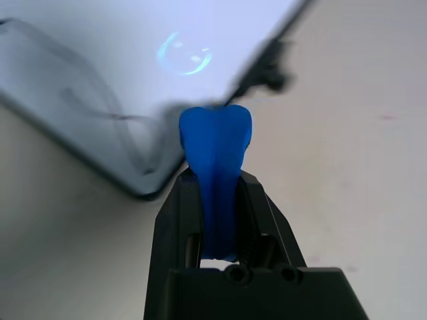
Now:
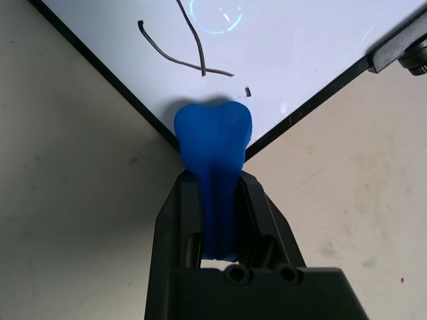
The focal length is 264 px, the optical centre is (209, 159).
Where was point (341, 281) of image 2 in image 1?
on the gripper
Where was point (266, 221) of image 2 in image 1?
on the gripper
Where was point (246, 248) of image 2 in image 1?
on the gripper
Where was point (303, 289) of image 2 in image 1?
on the gripper
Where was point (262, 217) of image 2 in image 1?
on the gripper
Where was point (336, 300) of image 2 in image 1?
on the gripper
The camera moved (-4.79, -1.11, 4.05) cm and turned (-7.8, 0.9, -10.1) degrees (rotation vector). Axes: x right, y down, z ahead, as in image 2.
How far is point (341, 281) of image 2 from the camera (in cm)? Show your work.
In image 1: it moves with the camera, so can't triangulate
Estimated depth ≈ 6.7 cm
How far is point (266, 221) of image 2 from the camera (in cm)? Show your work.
In image 1: it moves with the camera, so can't triangulate
Estimated depth ≈ 9.4 cm
